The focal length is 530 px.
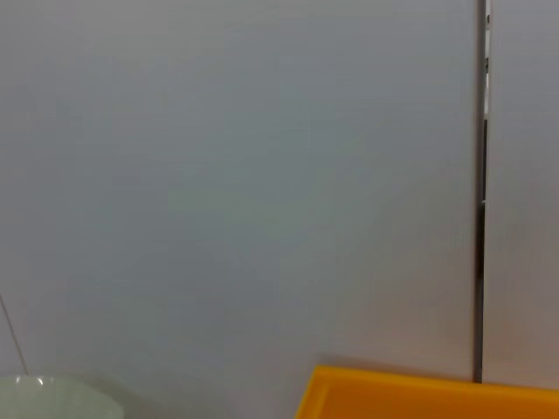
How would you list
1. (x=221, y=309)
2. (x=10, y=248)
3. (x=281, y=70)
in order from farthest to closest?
(x=10, y=248), (x=221, y=309), (x=281, y=70)

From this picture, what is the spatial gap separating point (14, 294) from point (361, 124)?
35.1 centimetres

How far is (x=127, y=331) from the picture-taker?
1.372 feet

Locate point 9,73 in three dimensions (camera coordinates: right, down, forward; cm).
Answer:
(-19.8, -9.8, 38.3)

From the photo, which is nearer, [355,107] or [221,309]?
[355,107]

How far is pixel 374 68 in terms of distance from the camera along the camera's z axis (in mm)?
281

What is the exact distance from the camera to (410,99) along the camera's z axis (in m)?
0.279

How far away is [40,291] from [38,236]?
0.054 meters

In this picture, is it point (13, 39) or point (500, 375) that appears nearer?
point (500, 375)

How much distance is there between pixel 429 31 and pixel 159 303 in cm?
26.1

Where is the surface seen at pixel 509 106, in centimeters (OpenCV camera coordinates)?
(11.1, -5.2, 26.4)

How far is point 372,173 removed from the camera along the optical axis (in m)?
0.300

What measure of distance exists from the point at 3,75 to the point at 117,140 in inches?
4.15

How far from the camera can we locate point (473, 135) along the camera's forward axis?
273 millimetres

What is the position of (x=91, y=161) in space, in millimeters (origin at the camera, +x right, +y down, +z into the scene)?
(-137, -35, 375)

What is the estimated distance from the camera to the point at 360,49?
28.1 centimetres

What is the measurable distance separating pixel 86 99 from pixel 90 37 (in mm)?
41

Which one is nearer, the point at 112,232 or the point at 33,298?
the point at 112,232

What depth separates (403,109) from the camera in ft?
0.926

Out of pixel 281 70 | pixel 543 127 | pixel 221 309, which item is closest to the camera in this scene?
pixel 543 127

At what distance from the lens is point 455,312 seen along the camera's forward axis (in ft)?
1.008

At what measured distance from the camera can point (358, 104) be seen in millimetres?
291
